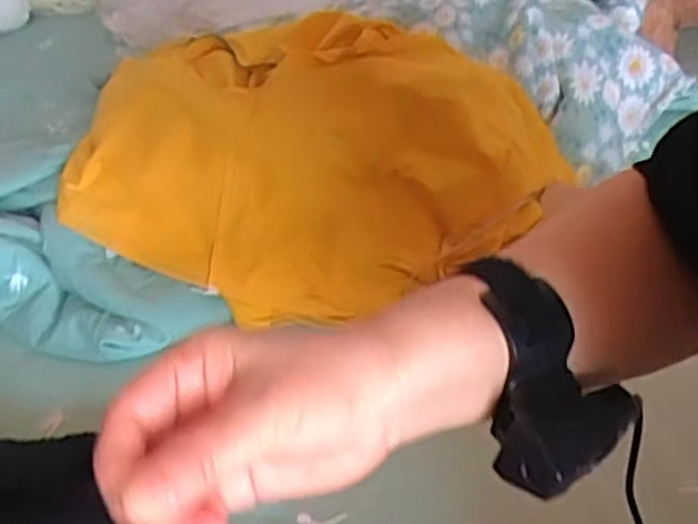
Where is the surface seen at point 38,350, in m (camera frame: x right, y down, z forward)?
(-0.279, 0.079, 0.694)

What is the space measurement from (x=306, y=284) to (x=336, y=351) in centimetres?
43.5

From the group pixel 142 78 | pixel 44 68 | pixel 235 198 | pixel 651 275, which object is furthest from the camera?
pixel 44 68

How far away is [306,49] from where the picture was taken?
81.0 centimetres

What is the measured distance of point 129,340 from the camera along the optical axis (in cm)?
68.2

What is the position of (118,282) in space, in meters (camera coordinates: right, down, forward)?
(-0.210, 0.019, 0.705)

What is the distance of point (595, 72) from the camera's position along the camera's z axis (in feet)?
2.840

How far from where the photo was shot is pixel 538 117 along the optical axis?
0.831 meters

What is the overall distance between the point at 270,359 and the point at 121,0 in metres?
1.031

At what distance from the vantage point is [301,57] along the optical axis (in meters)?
0.805

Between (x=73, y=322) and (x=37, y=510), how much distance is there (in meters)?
0.241

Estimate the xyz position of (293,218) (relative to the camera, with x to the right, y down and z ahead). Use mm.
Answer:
(-53, -42, 737)

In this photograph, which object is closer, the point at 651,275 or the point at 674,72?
the point at 651,275

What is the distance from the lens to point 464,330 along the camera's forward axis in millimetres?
327

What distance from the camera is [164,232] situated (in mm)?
721

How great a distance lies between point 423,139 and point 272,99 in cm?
15.6

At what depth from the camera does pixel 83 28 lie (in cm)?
119.3

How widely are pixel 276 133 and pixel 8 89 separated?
454 mm

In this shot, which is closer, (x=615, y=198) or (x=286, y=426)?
(x=286, y=426)

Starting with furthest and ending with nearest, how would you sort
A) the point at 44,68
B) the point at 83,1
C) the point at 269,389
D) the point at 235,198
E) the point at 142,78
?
1. the point at 83,1
2. the point at 44,68
3. the point at 142,78
4. the point at 235,198
5. the point at 269,389

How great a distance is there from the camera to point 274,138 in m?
0.759

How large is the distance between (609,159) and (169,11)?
2.459ft

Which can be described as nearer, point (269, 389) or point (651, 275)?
point (269, 389)
